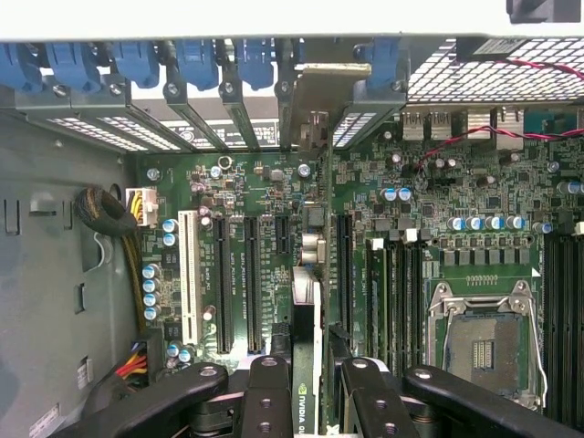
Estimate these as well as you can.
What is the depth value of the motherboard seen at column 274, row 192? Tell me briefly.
It's roughly 9.5 in from the lens.
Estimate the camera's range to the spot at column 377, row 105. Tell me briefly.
The camera is 5.3 in from the spot at column 377, row 105.
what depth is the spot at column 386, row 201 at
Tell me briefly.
9.6 in, roughly.
